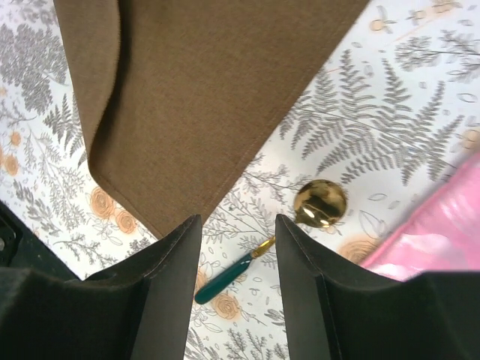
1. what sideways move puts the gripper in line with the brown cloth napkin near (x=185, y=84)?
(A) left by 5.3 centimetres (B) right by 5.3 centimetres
(A) left by 5.3 centimetres
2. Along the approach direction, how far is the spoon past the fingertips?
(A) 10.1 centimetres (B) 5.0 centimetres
(B) 5.0 centimetres
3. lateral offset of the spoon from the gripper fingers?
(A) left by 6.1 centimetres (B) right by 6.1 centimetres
(B) right by 6.1 centimetres
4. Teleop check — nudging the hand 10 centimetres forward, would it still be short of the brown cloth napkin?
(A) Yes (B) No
(A) Yes
